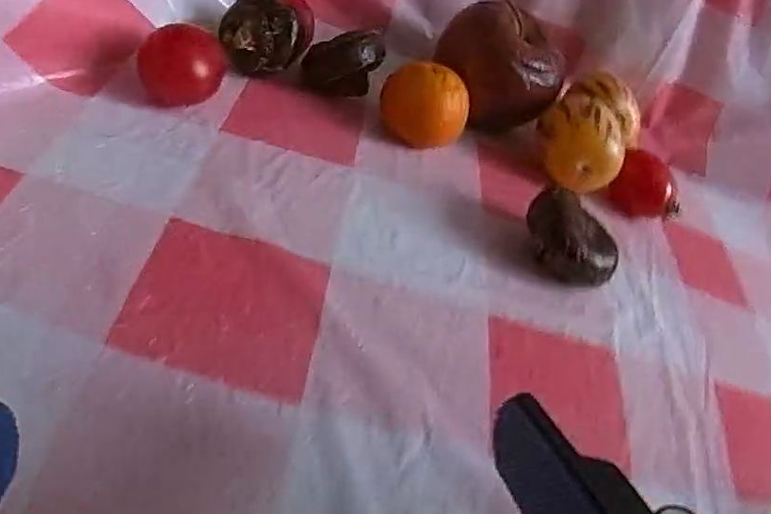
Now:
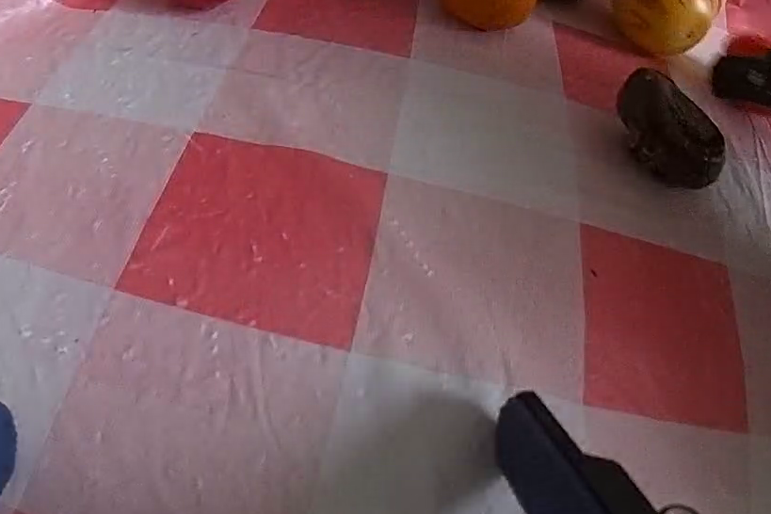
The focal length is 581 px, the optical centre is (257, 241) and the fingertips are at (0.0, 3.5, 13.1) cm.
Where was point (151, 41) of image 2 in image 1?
[132, 132]
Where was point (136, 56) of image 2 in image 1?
[118, 143]
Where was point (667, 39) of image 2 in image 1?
[579, 170]
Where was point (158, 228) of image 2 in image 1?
[141, 295]
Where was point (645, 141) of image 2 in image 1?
[548, 248]
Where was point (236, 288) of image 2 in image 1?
[207, 350]
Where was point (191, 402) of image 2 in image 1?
[171, 439]
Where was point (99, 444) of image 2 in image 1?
[91, 470]
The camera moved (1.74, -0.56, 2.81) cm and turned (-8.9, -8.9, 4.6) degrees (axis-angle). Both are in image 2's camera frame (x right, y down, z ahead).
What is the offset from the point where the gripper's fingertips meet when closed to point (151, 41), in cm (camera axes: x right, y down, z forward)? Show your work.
Same point in image 1: (132, 132)
Lens distortion: small
Without the rotation = (132, 132) rotated by (8.9, 8.9, -4.6) degrees = (209, 46)
Parallax in x = 209 - 151 = 58 px
Pixels from centre = 209 - 257 = -48 px
Depth = (focal length * move right - pixels from centre * move ahead) / parallax = (581 * 1.74 - (-48) * 2.81) / 58 = (1010.94 - (-134.88)) / 58 = 1145.82 / 58 = 19.8 cm
Right of the camera ~ -3.8 cm
Down from the camera ~ -7.2 cm
Offset = (right, down, depth) - fingertips = (-3.8, -7.2, 19.8) - (0.0, 3.5, 13.1) = (-3.8, -10.7, 6.7) cm
Between the fingers? no
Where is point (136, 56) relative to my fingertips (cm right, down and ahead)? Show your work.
Same point in image 1: (118, 143)
Lens distortion: small
Without the rotation = (118, 143) rotated by (8.9, 8.9, -4.6) degrees = (196, 59)
Parallax in x = 196 - 136 = 60 px
Pixels from centre = 196 - 257 = -61 px
Depth = (focal length * move right - pixels from centre * move ahead) / parallax = (581 * 1.74 - (-61) * 2.81) / 60 = (1010.94 - (-171.41)) / 60 = 1182.35 / 60 = 19.7 cm
Right of the camera ~ -4.3 cm
Down from the camera ~ -6.6 cm
Offset = (right, down, depth) - fingertips = (-4.3, -6.6, 19.7) - (0.0, 3.5, 13.1) = (-4.3, -10.1, 6.6) cm
Between the fingers? no
